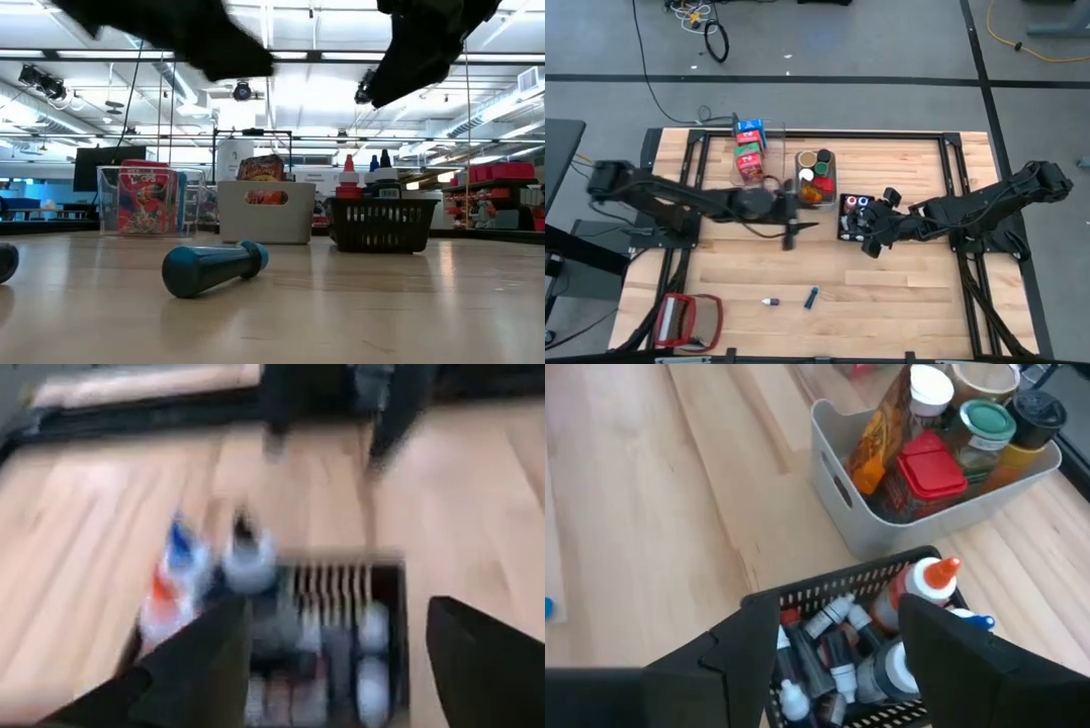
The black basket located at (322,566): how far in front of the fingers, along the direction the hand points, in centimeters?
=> 21.6
